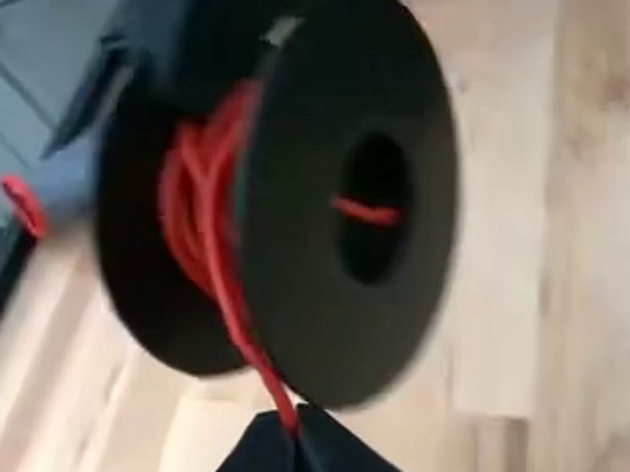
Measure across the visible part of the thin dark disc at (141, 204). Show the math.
Actual span ≈ 4.8 cm
Edges: (115, 107), (187, 372)
Span in pixels = sqrt((187 - 115)^2 + (372 - 107)^2) = 275 px
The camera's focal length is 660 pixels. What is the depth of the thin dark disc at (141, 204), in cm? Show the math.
Distance from the camera = focal length * actual span / span in pixels = 660 * 4.8 / 275 = 11.5 cm
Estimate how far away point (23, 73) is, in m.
2.704
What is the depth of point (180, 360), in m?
0.119
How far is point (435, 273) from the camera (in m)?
0.118
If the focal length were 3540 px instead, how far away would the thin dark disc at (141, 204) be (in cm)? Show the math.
Distance from the camera = focal length * actual span / span in pixels = 3540 * 4.8 / 275 = 61.8 cm
